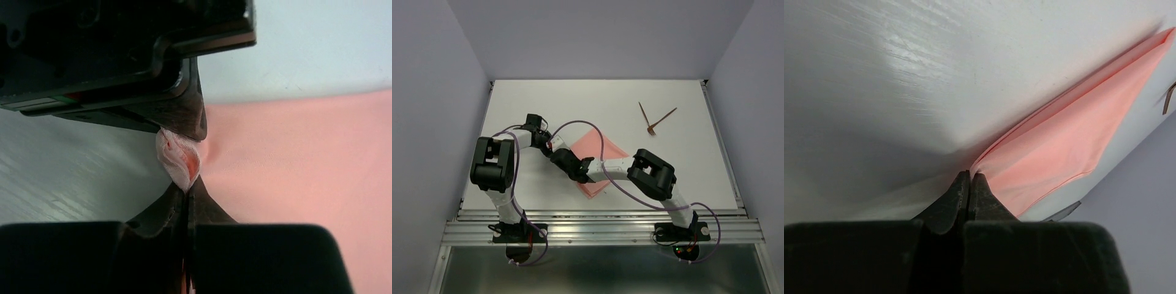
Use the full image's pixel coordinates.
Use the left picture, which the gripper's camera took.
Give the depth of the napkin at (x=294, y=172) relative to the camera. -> 17 centimetres
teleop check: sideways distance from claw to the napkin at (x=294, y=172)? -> Right by 7 centimetres
